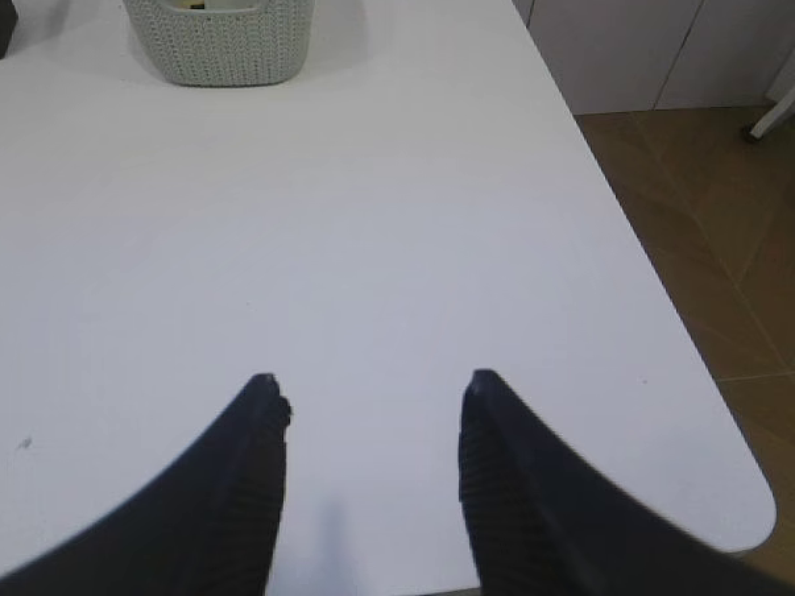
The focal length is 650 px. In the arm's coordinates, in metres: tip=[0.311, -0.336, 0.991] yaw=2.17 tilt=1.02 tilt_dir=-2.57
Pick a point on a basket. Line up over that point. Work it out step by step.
Basket: pixel (219, 28)
Spot straight below the gripper: (340, 577)
Offset right in the picture ≈ -0.098 m
Offset up in the picture ≈ 0.378 m
Picture right, in the arm's axes = (cos(yaw), sin(yaw)) = (cos(2.17), sin(2.17)) = (-0.564, 0.826)
Picture up, in the arm's axes = (-sin(yaw), cos(yaw)) = (-0.826, -0.564)
Move = offset right * picture right + offset up * picture up = -0.098 * (-0.564, 0.826) + 0.378 * (-0.826, -0.564) = (-0.257, -0.294) m
Target = tip + move = (0.311, -0.336) + (-0.257, -0.294) = (0.054, -0.630) m
Length of the move = sqrt((-0.257)^2 + (-0.294)^2) = 0.390 m
Lined up before moving (within 0.02 m)? 0.390 >= 0.02, so no
